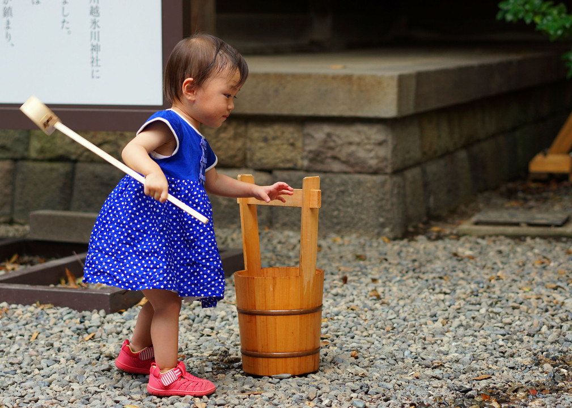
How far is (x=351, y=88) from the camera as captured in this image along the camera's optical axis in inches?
328

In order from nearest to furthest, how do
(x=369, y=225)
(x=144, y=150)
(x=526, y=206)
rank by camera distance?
1. (x=144, y=150)
2. (x=369, y=225)
3. (x=526, y=206)

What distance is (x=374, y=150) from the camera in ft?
27.9

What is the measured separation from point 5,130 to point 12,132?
97mm

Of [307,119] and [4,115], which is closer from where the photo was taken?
[4,115]

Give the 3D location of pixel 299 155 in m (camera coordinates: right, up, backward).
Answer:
(0.08, 0.30, -8.82)

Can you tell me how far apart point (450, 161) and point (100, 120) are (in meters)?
4.38

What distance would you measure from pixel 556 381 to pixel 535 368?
22 cm

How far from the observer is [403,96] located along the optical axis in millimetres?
8320

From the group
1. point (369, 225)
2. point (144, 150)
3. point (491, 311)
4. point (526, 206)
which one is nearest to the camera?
point (144, 150)

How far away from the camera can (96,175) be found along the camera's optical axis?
9470 millimetres

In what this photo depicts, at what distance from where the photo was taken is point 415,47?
1567cm

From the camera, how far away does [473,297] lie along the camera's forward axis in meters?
6.52

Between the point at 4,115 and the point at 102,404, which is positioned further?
the point at 4,115

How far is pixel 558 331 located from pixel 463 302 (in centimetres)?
86

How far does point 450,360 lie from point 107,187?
4811mm

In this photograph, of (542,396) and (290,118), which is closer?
(542,396)

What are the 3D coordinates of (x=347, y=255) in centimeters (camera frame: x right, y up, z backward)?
(35, -29, -803)

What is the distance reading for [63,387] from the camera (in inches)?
181

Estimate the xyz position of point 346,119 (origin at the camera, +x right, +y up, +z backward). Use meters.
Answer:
(0.37, 0.51, -8.56)

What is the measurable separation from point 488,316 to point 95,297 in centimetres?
167

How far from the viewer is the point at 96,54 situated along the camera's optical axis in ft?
22.0

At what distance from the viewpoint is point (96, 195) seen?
9.52m
